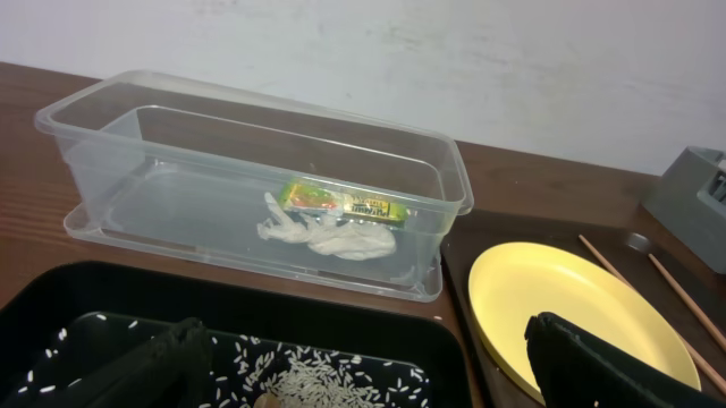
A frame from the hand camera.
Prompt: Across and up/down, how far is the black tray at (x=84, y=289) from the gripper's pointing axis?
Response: left 182 mm, then down 81 mm

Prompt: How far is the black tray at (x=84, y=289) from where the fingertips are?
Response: roughly 231 mm

